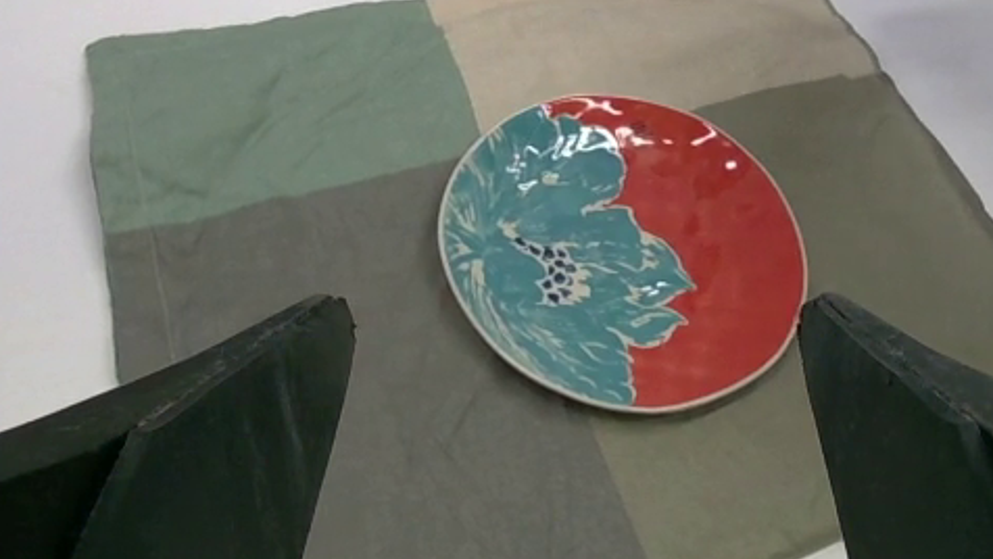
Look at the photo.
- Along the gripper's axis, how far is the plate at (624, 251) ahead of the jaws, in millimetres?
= 205
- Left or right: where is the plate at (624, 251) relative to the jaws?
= right
